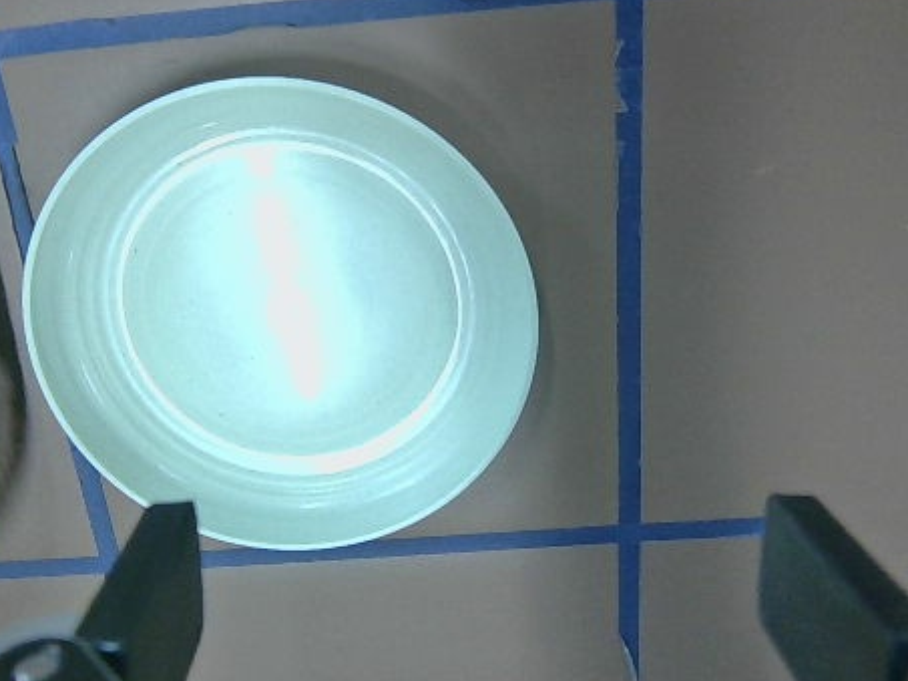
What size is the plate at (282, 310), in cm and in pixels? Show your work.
True size ≈ 19.5 cm
Opposite edges: (25, 313), (537, 313)
Size in pixels = 537 − 25 = 512 px
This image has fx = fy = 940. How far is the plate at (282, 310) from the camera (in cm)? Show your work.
Depth = focal length × true size / size in pixels = 940 × 19.5 / 512 = 35.8 cm
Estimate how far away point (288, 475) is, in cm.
40.2
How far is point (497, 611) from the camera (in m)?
0.440
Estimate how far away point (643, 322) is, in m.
0.382
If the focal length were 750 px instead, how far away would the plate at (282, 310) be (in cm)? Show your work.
Depth = focal length × true size / size in pixels = 750 × 19.5 / 512 = 28.6 cm
